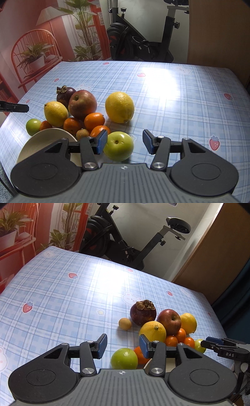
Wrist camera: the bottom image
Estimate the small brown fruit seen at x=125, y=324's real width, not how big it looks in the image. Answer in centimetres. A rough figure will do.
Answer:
3
